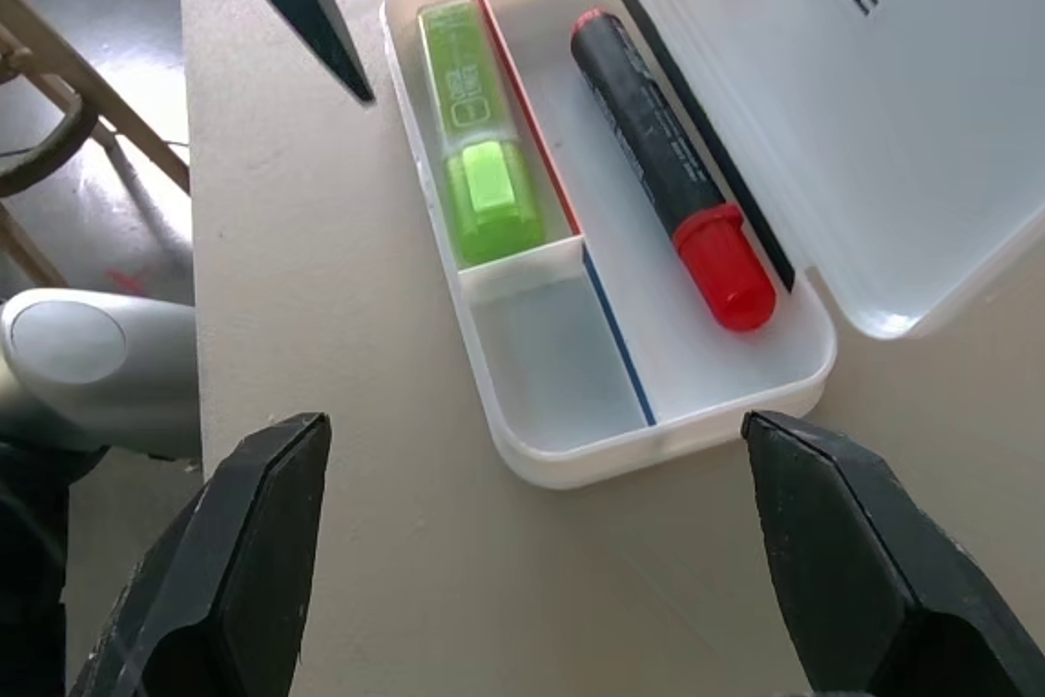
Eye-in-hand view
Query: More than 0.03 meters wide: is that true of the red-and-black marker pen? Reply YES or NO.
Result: NO
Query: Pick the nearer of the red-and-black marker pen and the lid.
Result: Should be the lid.
